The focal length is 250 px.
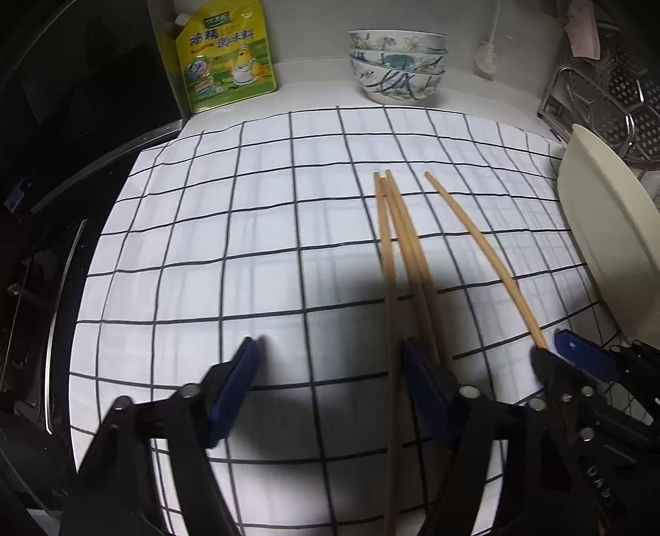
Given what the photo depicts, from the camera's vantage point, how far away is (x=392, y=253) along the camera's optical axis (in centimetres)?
14.9

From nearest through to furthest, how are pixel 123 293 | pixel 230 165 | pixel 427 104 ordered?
pixel 123 293 → pixel 230 165 → pixel 427 104

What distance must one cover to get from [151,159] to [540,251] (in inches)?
14.75

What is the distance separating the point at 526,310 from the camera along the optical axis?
0.13m

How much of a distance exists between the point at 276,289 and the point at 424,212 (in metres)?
0.11

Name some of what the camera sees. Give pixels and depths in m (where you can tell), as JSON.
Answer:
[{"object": "checked cloth", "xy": [247, 231], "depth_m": 0.159}, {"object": "dark stove", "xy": [36, 205]}, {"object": "metal steamer rack", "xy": [618, 95]}, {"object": "yellow seasoning pouch", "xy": [225, 57]}]

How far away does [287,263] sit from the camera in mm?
148

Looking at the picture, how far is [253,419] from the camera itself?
0.11m

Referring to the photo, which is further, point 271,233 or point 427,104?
point 427,104

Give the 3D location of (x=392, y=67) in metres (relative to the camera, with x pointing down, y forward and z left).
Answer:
(-0.220, 0.191, -0.066)

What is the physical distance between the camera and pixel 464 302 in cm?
13.4

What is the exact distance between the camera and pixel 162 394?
109mm

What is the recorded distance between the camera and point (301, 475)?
9.3 cm

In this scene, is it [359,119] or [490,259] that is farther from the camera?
[359,119]

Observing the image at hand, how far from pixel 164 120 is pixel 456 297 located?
1.274ft

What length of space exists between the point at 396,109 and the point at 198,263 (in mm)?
235

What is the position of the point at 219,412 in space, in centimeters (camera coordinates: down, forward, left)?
(4.3, 6.6, 3.5)

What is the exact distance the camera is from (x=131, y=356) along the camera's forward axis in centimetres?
11.6
